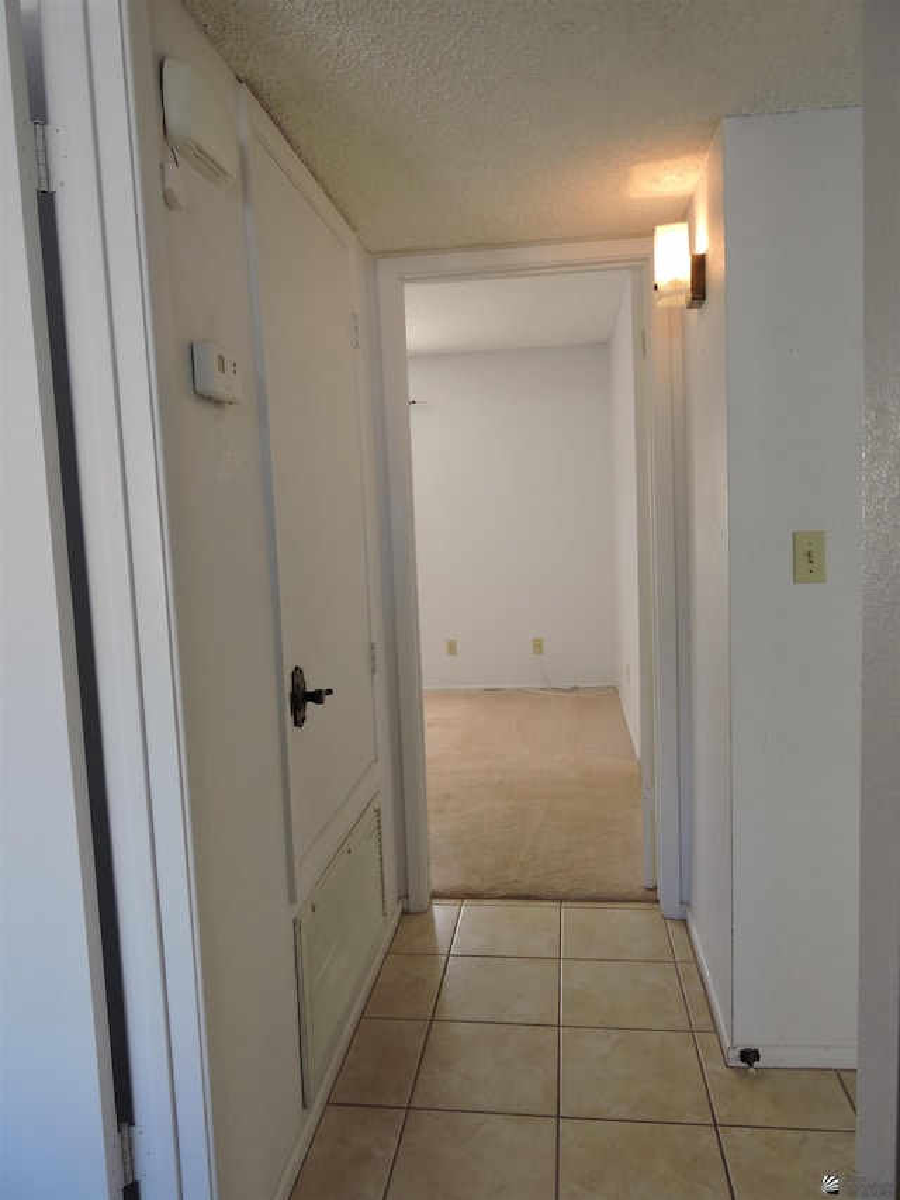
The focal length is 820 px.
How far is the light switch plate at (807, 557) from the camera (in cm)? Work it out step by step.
Endpoints: (809, 530), (809, 584)
Real span ~ 11.8 cm
Span in the image = 584 - 530 = 54 px
Depth = focal length * real span / span in the image = 820 * 11.8 / 54 = 179.2 cm
